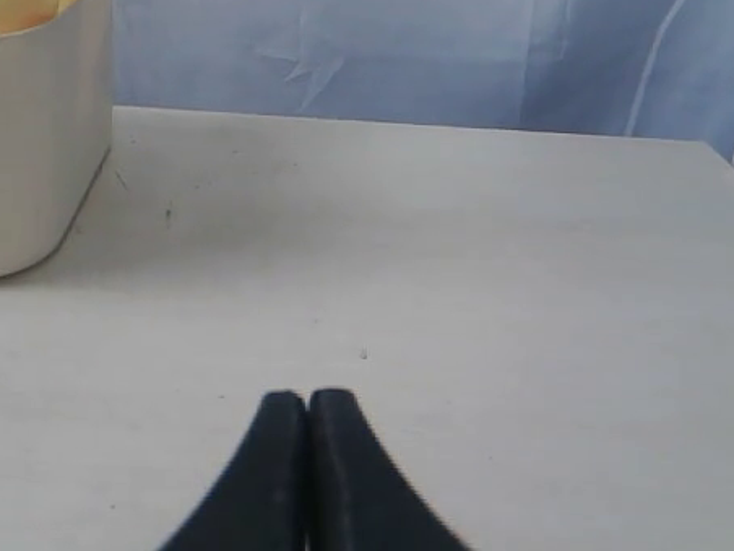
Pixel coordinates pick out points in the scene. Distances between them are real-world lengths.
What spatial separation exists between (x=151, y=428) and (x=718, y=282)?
367 mm

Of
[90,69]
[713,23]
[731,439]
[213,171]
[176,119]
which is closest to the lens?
[731,439]

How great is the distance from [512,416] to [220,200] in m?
0.258

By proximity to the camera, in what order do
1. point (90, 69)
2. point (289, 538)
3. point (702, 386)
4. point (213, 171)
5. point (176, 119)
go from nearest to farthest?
point (289, 538) < point (702, 386) < point (90, 69) < point (213, 171) < point (176, 119)

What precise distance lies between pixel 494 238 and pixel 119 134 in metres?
0.305

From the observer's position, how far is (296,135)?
652mm

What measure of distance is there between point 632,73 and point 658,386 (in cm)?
44.4

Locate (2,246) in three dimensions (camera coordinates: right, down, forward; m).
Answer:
(-0.203, -0.016, 0.434)

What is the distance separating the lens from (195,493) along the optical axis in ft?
1.132

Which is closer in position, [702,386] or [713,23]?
[702,386]

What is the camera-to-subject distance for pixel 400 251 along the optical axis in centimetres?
52.3

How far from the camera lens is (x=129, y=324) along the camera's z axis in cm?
43.2

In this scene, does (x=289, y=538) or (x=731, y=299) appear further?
(x=731, y=299)

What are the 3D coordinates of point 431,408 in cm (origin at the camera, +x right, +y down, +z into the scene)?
(3.1, 6.6, 40.6)

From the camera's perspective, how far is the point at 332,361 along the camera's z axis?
0.426m

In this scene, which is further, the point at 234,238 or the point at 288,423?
the point at 234,238

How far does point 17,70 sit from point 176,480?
0.214 metres

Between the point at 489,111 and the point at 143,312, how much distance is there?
479 millimetres

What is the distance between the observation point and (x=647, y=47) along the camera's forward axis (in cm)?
77.6

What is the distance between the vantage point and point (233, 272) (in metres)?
0.484

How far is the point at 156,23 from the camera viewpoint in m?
0.759

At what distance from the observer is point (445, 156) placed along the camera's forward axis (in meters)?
0.648

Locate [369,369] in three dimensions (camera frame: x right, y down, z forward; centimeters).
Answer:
(0.1, 4.9, 42.4)
